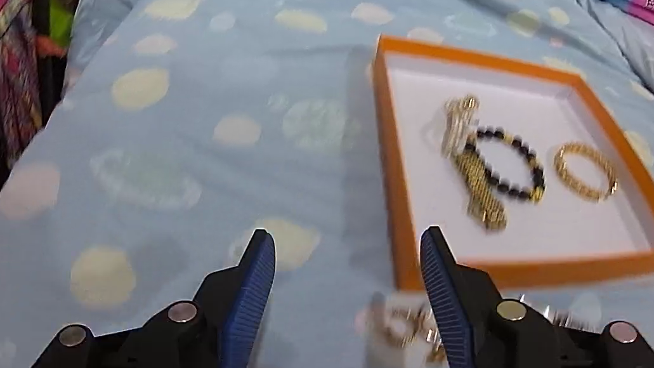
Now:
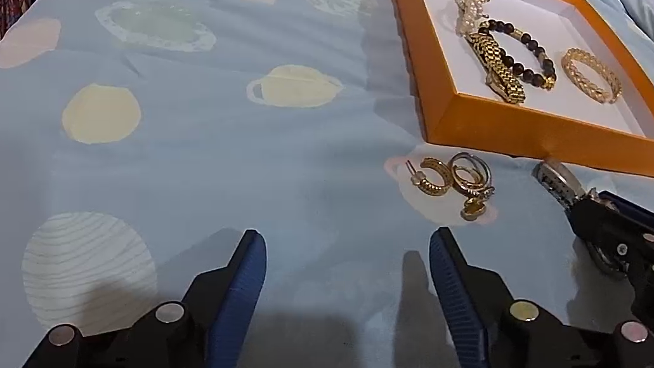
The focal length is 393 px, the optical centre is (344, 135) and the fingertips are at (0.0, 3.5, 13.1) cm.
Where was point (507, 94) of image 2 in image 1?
[488, 222]
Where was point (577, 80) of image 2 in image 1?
[569, 181]
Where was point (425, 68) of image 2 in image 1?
[401, 206]
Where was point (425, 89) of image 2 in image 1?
[400, 231]
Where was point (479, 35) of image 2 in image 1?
[464, 154]
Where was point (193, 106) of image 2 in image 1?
[181, 270]
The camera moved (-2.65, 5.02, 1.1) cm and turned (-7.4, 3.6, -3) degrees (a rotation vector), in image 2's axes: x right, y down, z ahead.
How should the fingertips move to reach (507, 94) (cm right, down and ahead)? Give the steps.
Match in image 1: (488, 222)
Lens distortion: too large to triangulate
Depth ≈ 21.4 cm
Right of the camera ≈ 9.5 cm
Down from the camera ≈ -2.4 cm
From the fingertips = (right, down, depth) − fingertips = (9.5, -2.4, 21.4) − (0.0, 3.5, 13.1) = (9.5, -5.9, 8.3) cm
Is that point where the fingertips would close? no
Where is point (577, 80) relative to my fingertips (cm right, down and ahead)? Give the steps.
Match in image 1: (569, 181)
Lens distortion: too large to triangulate
Depth ≈ 25.4 cm
Right of the camera ≈ 17.3 cm
Down from the camera ≈ -4.1 cm
From the fingertips = (right, down, depth) − fingertips = (17.3, -4.1, 25.4) − (0.0, 3.5, 13.1) = (17.3, -7.6, 12.3) cm
Is that point where the fingertips would close? no
